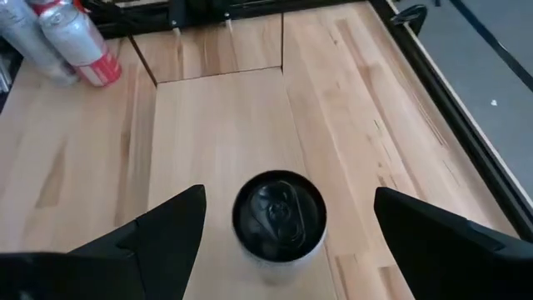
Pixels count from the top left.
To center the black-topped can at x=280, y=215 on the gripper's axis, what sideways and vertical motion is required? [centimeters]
Left by 0.6 cm, down by 3.4 cm.

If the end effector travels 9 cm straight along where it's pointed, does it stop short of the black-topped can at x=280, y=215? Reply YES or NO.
NO.

